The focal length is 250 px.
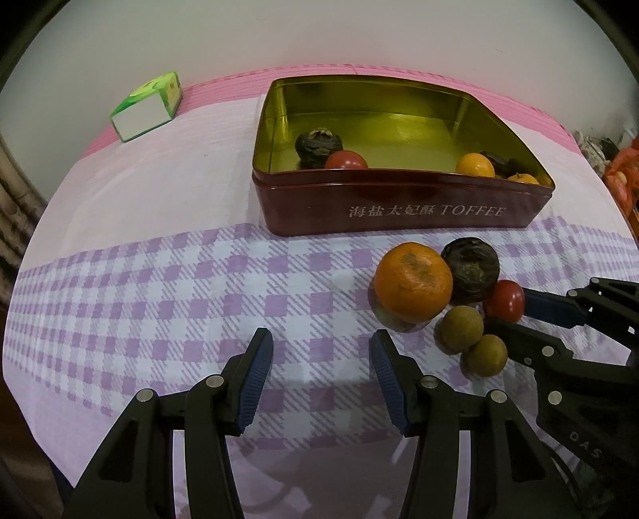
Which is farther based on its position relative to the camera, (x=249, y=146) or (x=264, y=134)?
(x=249, y=146)

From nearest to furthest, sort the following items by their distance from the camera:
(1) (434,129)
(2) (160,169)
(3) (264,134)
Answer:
(3) (264,134) < (2) (160,169) < (1) (434,129)

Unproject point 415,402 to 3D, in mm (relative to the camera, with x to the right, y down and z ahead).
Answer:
(31, 43, 68)

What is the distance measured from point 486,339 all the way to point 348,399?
0.264 ft

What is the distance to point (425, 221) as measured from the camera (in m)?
0.15

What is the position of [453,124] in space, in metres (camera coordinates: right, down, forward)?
(0.169, -0.184, 0.241)

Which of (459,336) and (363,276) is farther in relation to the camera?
(363,276)

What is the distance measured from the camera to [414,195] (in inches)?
5.14

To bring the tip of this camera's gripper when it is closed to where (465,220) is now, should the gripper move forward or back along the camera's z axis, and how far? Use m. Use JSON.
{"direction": "forward", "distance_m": 0.023}

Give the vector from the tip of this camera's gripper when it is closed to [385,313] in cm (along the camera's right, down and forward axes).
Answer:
(3.6, -1.0, 0.1)

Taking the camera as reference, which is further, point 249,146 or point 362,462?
point 249,146

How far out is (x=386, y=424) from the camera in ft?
0.34

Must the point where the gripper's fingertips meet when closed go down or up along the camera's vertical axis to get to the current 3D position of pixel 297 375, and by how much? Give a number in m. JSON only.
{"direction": "down", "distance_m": 0.019}

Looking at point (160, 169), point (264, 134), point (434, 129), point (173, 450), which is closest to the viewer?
point (173, 450)

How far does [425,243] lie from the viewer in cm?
15.5

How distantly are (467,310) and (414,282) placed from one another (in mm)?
37

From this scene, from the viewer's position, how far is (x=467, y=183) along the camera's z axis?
4.78 inches

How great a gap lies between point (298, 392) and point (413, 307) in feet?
0.23

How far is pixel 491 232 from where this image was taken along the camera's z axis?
0.528ft

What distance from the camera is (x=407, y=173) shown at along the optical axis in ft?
0.39

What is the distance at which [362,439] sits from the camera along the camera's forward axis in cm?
10.0

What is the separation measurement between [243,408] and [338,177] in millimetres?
111

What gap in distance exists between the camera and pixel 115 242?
0.16m

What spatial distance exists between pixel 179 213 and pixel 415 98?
278 mm

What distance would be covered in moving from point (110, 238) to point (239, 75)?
0.38m

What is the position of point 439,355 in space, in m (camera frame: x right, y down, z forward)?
(0.065, 0.048, 0.119)

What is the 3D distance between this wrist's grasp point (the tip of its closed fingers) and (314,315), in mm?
11
